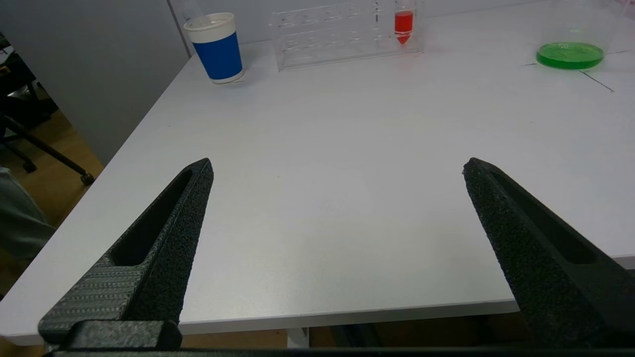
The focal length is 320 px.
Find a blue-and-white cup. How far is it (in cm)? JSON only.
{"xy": [215, 40], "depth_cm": 48.1}
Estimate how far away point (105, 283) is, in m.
0.069
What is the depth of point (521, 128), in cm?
33.3
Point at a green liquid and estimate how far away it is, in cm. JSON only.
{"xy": [561, 55], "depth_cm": 41.1}
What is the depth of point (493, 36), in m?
0.527
